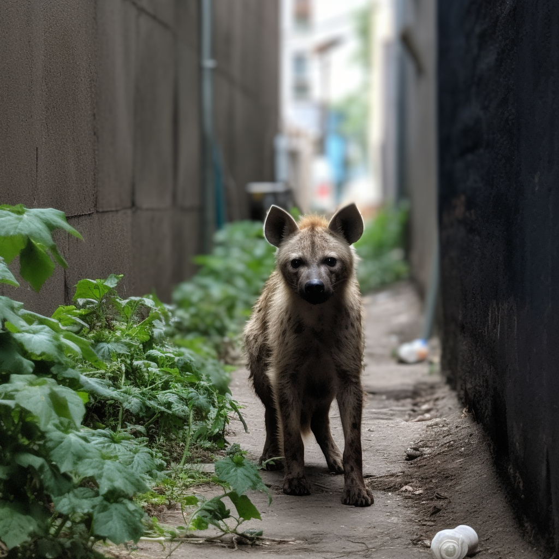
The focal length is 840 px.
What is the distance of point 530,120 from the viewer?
3.54m

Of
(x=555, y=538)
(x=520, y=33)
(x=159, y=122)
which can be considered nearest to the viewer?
(x=555, y=538)

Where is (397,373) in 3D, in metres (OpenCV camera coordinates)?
(1.05, 0.84, 7.47)

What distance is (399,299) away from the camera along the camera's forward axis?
12391 millimetres

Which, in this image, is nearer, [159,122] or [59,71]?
[59,71]

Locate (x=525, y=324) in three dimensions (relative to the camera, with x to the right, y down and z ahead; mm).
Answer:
(1043, 191, 3541)

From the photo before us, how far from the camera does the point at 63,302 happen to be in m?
4.57

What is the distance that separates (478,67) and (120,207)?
2.58 metres

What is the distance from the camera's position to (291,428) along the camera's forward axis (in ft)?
14.0

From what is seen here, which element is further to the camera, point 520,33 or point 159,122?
point 159,122

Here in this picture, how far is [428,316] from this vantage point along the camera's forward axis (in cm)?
857

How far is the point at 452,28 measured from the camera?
655 centimetres

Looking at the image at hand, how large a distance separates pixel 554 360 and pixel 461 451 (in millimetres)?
1536

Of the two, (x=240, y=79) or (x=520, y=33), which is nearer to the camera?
(x=520, y=33)

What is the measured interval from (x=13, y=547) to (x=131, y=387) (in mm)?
1203

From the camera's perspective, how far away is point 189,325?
292 inches

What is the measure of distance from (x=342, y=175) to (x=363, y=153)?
6.07m

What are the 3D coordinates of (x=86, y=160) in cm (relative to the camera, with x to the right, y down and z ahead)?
(-116, -71, 502)

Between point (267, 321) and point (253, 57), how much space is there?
1119cm

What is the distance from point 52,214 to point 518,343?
2045mm

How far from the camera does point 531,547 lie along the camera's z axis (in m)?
3.27

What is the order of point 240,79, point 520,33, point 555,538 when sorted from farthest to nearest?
point 240,79
point 520,33
point 555,538

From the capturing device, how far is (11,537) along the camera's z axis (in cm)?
266
